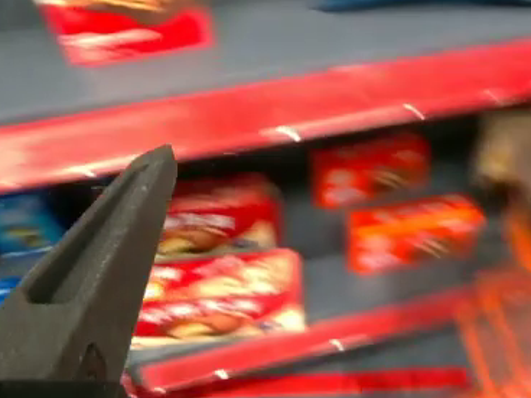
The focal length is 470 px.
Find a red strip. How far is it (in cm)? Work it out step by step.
Pixel: (351, 330)
Opposite edges: (140, 383), (460, 304)
Apparent span = √((460 - 140)² + (383 - 304)²) = 330 px
Physical span ≈ 43.5 cm
Distance from the camera = focal length × physical span / apparent span = 470 × 43.5 / 330 = 62.0 cm
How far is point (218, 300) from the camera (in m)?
0.546
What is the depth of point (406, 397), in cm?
90.5
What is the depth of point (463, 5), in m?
0.388
